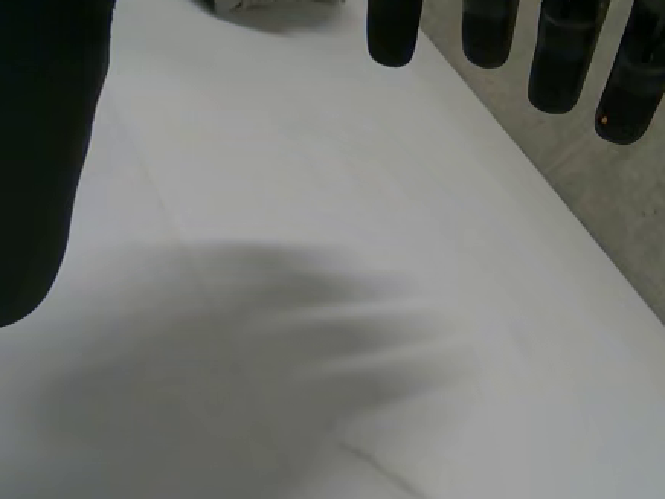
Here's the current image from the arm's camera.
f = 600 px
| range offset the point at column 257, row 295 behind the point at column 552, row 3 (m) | 0.094 |
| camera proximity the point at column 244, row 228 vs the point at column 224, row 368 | point at column 224, row 368 |
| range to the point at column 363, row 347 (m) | 0.239 |
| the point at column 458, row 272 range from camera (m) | 0.341 |
